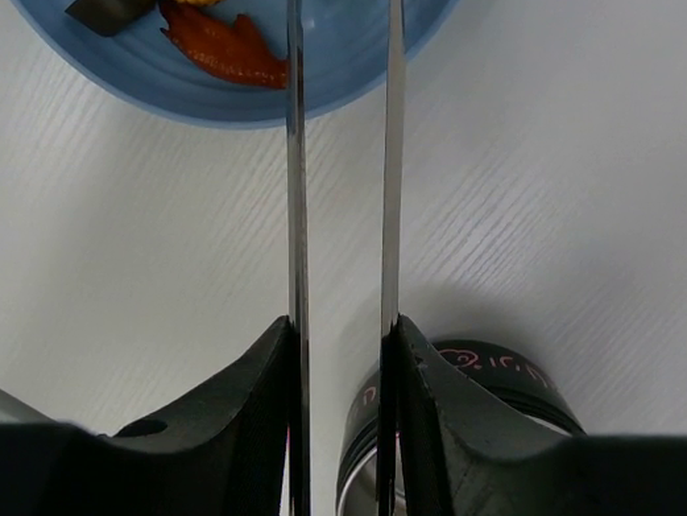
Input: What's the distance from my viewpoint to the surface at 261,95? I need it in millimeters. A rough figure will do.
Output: It's about 215 millimeters away.
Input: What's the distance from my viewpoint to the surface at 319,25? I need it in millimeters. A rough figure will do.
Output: It's about 214 millimeters away.
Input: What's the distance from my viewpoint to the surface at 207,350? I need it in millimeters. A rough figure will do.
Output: It's about 275 millimeters away.
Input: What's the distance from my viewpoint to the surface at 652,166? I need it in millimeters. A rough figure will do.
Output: It's about 228 millimeters away.
